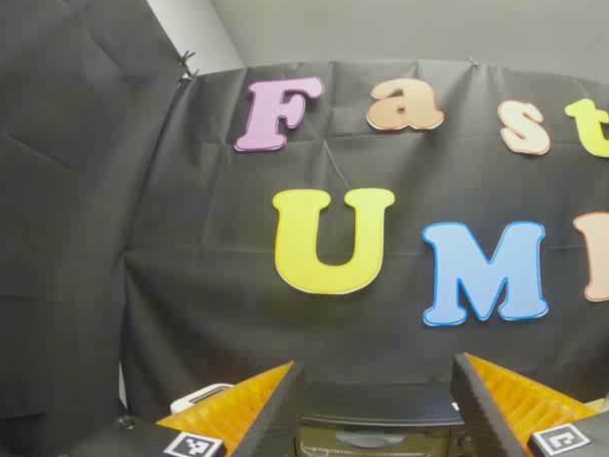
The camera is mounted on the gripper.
**Question:** Depth reading at the electric oven seen at (384, 445)?
a: 75.3 centimeters
b: 42.8 centimeters
**Answer:** b

**Question:** Which is further off, the surface at (571, 224) or the surface at (362, 69)?
a: the surface at (362, 69)
b: the surface at (571, 224)
**Answer:** a

**Question:** please estimate depth for the surface at (318, 306)
a: 42.8 centimeters
b: 168.3 centimeters
c: 84.9 centimeters
**Answer:** c

